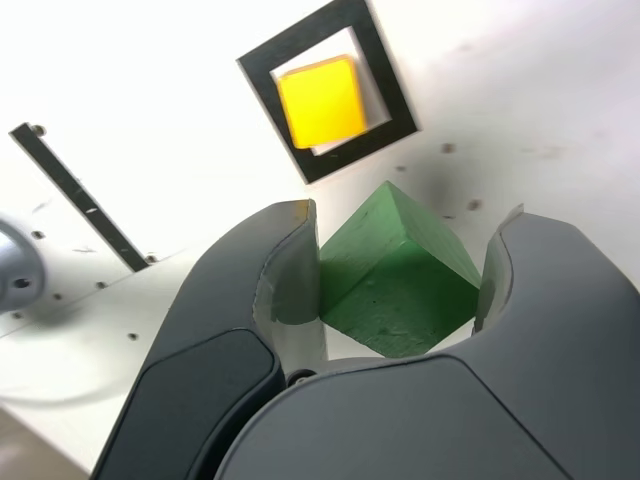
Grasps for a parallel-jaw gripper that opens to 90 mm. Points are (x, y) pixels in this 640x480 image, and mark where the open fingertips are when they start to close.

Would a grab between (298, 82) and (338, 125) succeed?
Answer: No

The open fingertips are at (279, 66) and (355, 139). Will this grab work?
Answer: Yes

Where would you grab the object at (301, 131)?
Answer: [[277, 111], [372, 84]]

